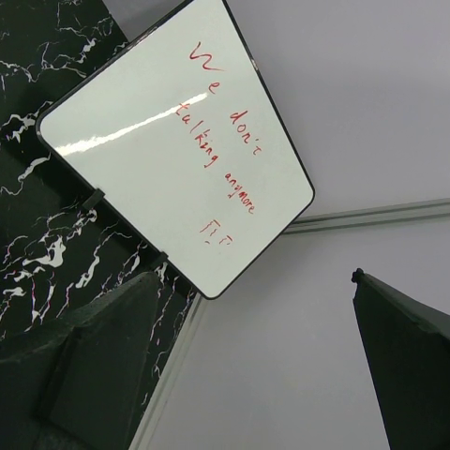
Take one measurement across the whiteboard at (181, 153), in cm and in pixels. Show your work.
Real span ~ 29.0 cm
Edges: (122, 214), (259, 75)
Span in pixels = sqrt((259 - 122)**2 + (214 - 75)**2) = 195 px
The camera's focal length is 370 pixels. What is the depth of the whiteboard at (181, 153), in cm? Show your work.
Depth = focal length * real span / span in pixels = 370 * 29.0 / 195 = 55.0 cm
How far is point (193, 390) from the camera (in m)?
0.638
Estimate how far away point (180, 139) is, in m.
0.526
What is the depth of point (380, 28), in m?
0.496
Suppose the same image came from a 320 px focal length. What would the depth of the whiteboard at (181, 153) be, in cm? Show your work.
Depth = focal length * real span / span in pixels = 320 * 29.0 / 195 = 47.6 cm
